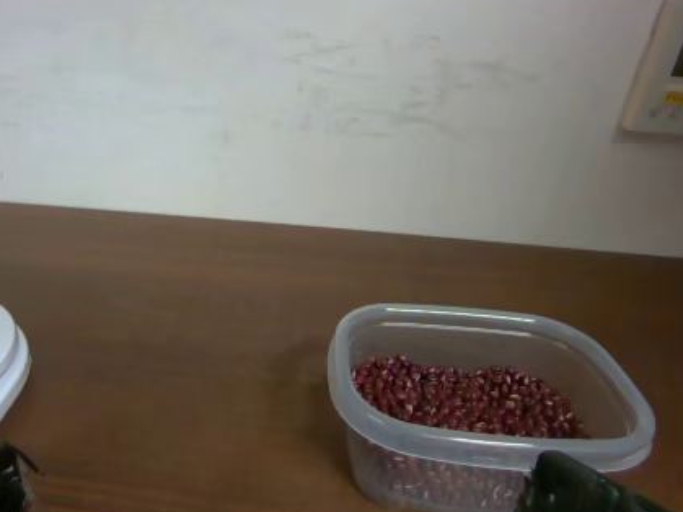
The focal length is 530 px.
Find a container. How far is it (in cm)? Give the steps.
Position in the image: (426, 468)
Opposite edges: (335, 404), (654, 422)
Span in pixels = √((654 − 335)² + (422 − 404)²) = 320 px
Physical span ≈ 15.6 cm
Distance = focal length × physical span ÷ span in pixels = 530 × 15.6 ÷ 320 = 25.8 cm
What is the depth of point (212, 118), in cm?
57.6
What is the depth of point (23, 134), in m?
0.597
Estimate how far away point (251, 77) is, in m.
0.553
